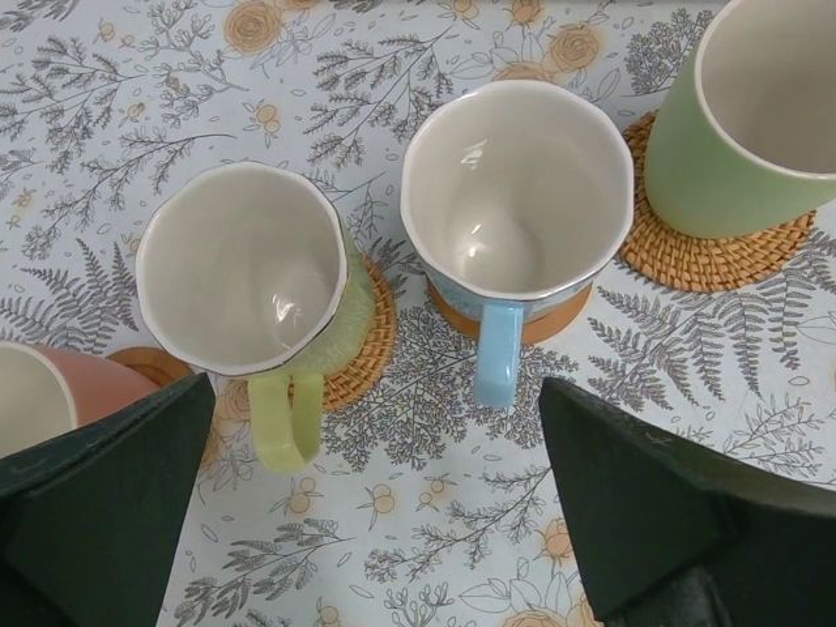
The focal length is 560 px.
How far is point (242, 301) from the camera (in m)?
0.29
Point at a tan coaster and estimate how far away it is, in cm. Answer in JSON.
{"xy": [153, 362], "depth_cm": 33.2}
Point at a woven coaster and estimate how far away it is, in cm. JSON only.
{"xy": [691, 264], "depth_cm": 29.3}
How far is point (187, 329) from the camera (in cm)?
22.4
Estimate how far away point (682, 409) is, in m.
0.29
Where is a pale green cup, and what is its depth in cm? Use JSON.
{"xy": [796, 110], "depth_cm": 24.4}
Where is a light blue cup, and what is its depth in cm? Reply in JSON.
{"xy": [519, 162], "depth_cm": 24.7}
